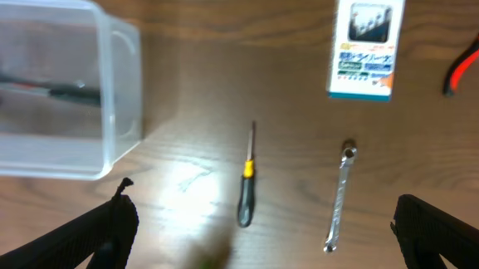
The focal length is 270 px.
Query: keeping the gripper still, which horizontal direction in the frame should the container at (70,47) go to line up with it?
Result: Right
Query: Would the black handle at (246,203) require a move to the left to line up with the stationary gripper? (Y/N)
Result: N
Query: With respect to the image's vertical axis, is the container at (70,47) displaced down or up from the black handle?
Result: Up
